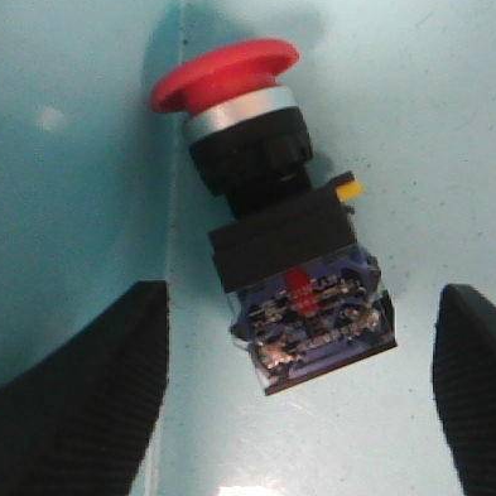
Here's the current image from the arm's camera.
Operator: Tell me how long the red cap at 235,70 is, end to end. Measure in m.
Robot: Estimated 0.037 metres.
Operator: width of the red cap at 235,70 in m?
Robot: Close to 0.011 metres.
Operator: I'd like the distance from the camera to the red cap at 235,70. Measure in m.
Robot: The camera is 0.148 metres from the red cap at 235,70.
